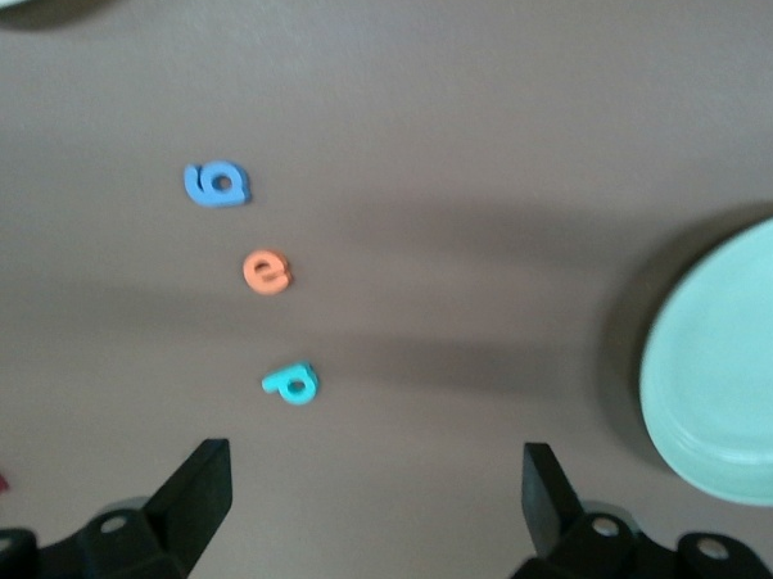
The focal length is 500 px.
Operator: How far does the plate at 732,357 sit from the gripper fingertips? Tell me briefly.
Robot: From the end effector fingertips to the plate at 732,357 it is 26.0 centimeters.
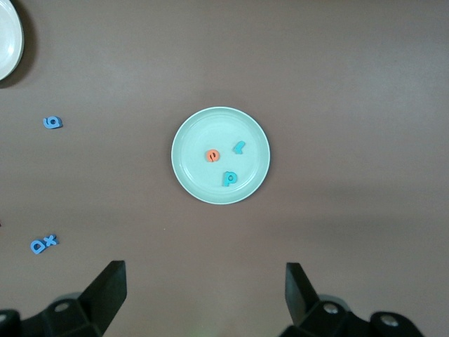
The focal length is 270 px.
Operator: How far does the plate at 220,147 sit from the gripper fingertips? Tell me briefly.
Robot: From the end effector fingertips to the plate at 220,147 it is 41.4 centimeters.
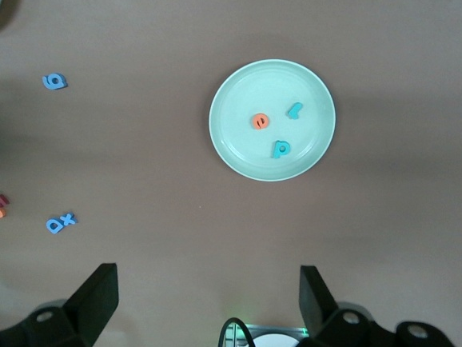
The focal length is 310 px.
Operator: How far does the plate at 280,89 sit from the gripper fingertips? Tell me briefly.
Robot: From the end effector fingertips to the plate at 280,89 it is 37.7 centimeters.
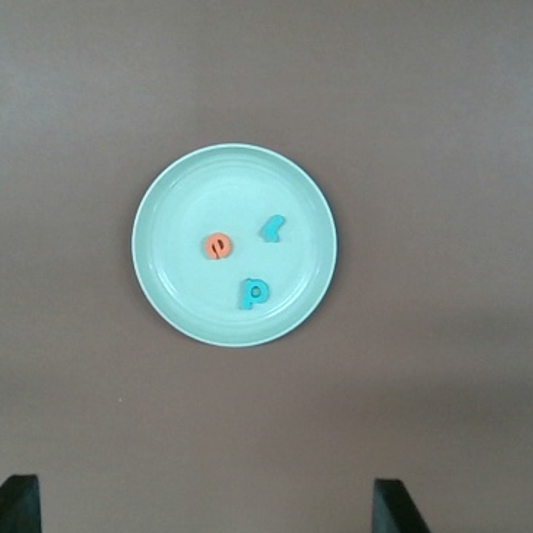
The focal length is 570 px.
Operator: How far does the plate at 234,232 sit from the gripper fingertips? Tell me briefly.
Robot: From the end effector fingertips to the plate at 234,232 it is 41.8 centimeters.
